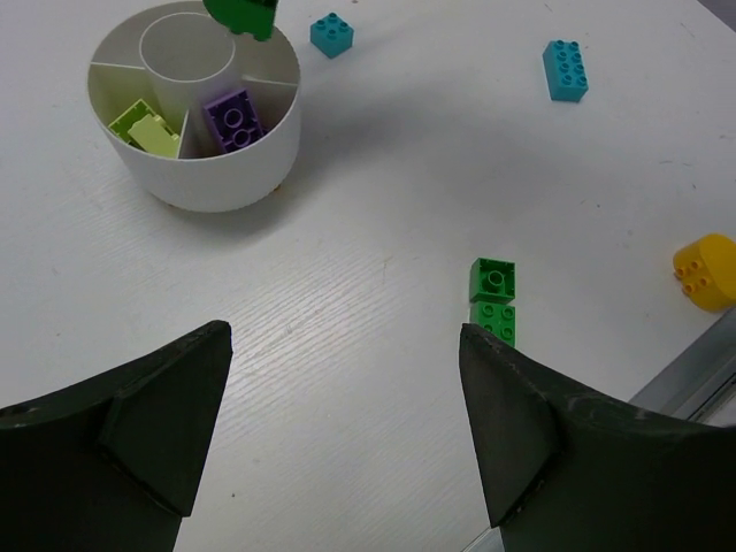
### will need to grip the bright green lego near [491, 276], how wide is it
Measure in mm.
37 millimetres.

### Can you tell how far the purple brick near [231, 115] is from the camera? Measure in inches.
12.3 inches.

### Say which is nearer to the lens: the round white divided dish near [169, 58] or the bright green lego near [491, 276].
The round white divided dish.

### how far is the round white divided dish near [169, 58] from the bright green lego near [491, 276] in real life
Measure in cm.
29.4 centimetres.

